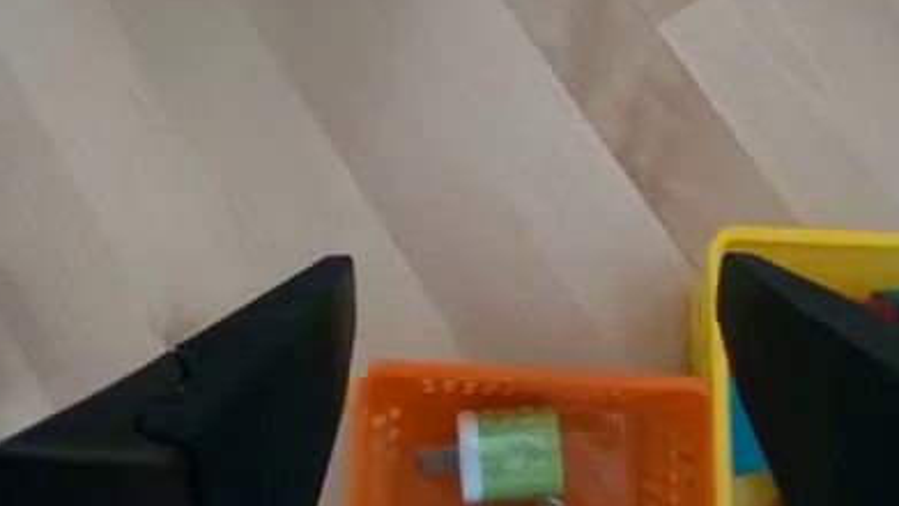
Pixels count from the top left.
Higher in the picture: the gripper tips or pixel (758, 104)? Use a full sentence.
In the picture, pixel (758, 104) appears higher than the gripper tips.
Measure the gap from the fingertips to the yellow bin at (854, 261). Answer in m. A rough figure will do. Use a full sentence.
Distance from the claw tips to the yellow bin at (854, 261) is estimated at 0.19 m.
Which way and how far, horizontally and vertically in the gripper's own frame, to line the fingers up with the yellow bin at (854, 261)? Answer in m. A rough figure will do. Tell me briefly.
Shift 0.12 m right and 0.06 m down.
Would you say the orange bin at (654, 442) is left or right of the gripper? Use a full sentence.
The lateral correction needed for the orange bin at (654, 442) is to the right.
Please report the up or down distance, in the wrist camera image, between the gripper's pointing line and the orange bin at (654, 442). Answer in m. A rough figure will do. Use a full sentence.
The up/down offset of the orange bin at (654, 442) from the tool axis, in the gripper's own frame, is 0.13 m down.
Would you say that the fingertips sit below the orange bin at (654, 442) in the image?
No.
